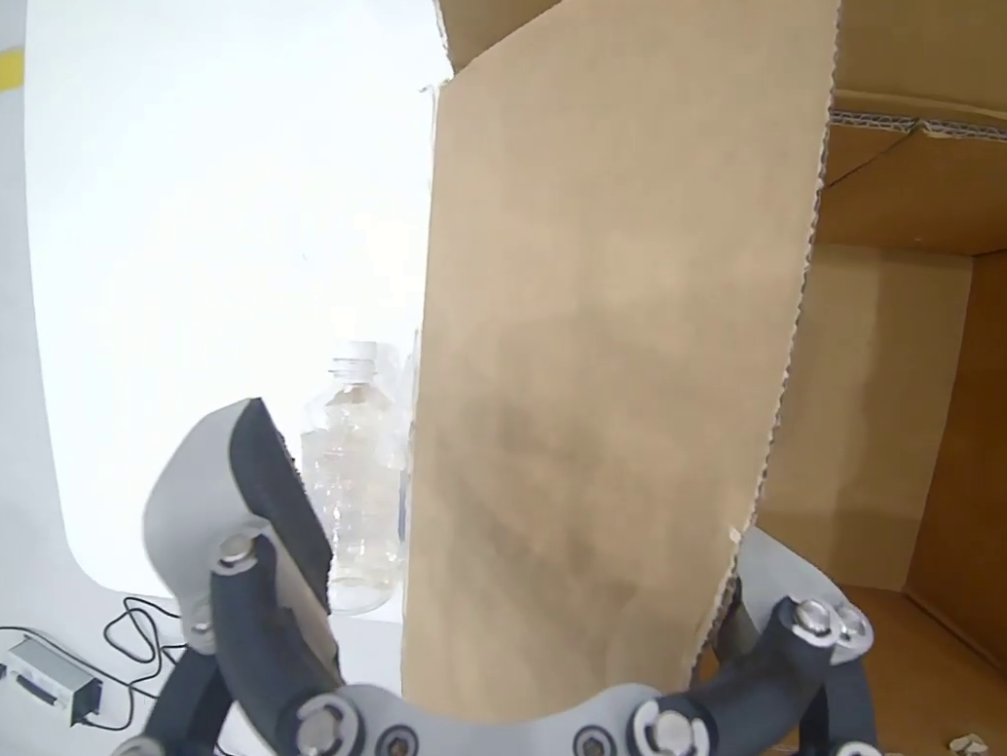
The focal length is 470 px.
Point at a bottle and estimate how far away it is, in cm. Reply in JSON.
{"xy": [351, 474], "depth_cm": 35.2}
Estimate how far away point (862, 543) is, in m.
0.31
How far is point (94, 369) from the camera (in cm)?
36.8
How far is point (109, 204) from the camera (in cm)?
34.2
